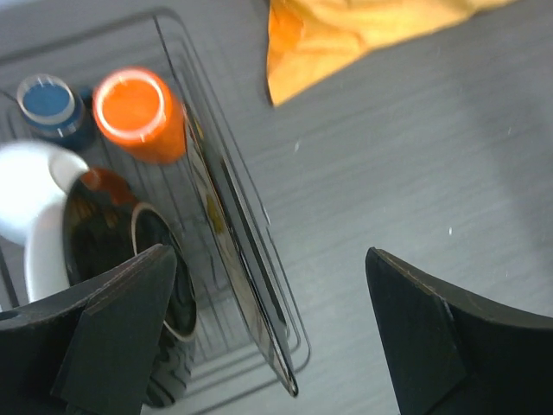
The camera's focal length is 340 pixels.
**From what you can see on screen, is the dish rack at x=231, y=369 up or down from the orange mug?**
Down

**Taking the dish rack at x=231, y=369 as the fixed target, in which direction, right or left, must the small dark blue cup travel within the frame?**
Right

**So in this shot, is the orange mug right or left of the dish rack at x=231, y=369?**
Left

